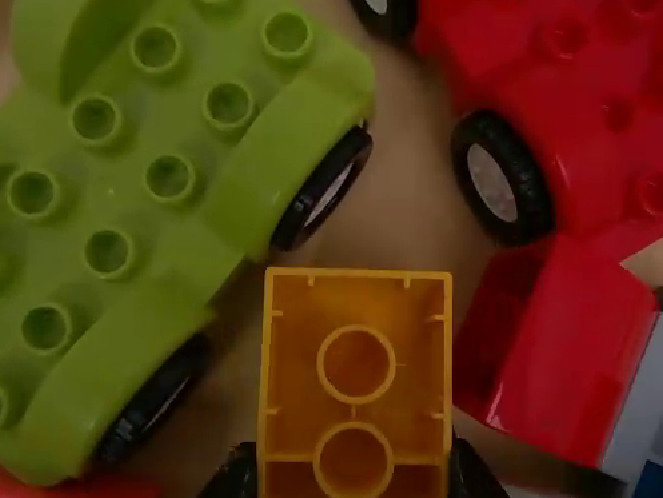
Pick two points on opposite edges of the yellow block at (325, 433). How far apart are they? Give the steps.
True span: about 3.2 cm
Opposite edges: (258, 433), (451, 433)
Span in pixels = 451 - 258 = 193 px
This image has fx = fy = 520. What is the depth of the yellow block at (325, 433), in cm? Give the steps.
Depth = focal length * true span / span in pixels = 520 * 3.2 / 193 = 8.6 cm
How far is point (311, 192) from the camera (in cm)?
9.1
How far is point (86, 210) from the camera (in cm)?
9.3
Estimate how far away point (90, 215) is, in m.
0.092
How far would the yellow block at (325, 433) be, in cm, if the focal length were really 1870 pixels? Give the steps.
Depth = focal length * true span / span in pixels = 1870 * 3.2 / 193 = 31.0 cm
